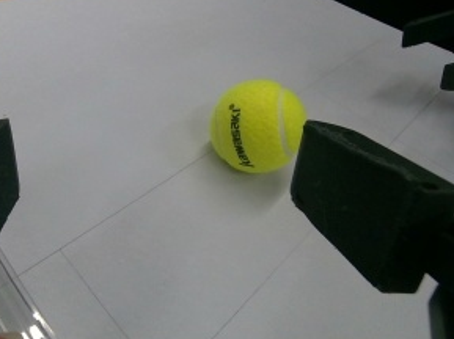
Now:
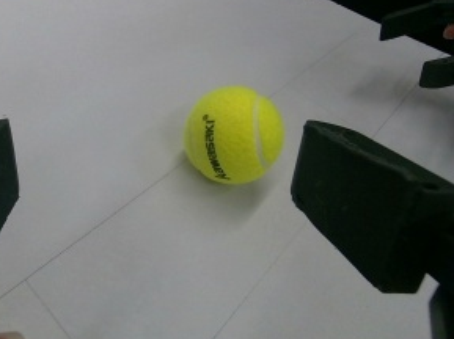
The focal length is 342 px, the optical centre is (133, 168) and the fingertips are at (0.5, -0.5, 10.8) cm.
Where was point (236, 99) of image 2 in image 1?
[261, 90]
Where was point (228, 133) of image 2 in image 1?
[253, 120]
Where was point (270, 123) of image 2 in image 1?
[294, 112]
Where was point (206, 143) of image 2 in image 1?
[232, 130]
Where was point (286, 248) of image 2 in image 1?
[308, 235]
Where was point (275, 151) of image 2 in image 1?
[297, 140]
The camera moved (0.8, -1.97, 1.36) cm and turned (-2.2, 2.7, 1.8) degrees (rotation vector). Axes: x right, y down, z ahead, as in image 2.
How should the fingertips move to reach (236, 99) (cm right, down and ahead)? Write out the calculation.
Match in image 1: (261, 90)
Lens distortion: small
With the camera's turn undone = (261, 90) rotated by (2.2, -2.7, -1.8) degrees = (241, 74)
Parallax in y = 74 − 99 = -25 px
Pixels from centre = 74 − 168 = -94 px
Depth = (focal length × move down − pixels from centre × move ahead) / parallax = (342 × (-1.97) − (-94) × 1.36) / (-25) = (-673.74 − (-127.84)) / (-25) = -545.9 / (-25) = 21.8 cm
Right of the camera = (x − centre x) × depth / focal length = (236 − 133) × 21.8 / 342 = 6.6 cm
Down from the camera = (y − centre y) × depth / focal length = (99 − 168) × 21.8 / 342 = -4.4 cm
Offset = (right, down, depth) − fingertips = (6.6, -4.4, 21.8) − (0.5, -0.5, 10.8) = (6.1, -3.9, 11.0) cm
Would closing now pinch that exact spot? no
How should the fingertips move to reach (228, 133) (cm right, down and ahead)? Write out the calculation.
Match in image 1: (253, 120)
Lens distortion: small
With the camera's turn undone = (253, 120) rotated by (2.2, -2.7, -1.8) degrees = (234, 104)
Parallax in y = 104 − 133 = -29 px
Pixels from centre = 104 − 168 = -64 px
Depth = (focal length × move down − pixels from centre × move ahead) / parallax = (342 × (-1.97) − (-64) × 1.36) / (-29) = (-673.74 − (-87.04)) / (-29) = -586.7 / (-29) = 20.2 cm
Right of the camera = (x − centre x) × depth / focal length = (228 − 133) × 20.2 / 342 = 5.6 cm
Down from the camera = (y − centre y) × depth / focal length = (133 − 168) × 20.2 / 342 = -2.1 cm
Offset = (right, down, depth) − fingertips = (5.6, -2.1, 20.2) − (0.5, -0.5, 10.8) = (5.1, -1.6, 9.4) cm
Would closing now pinch that exact spot? no
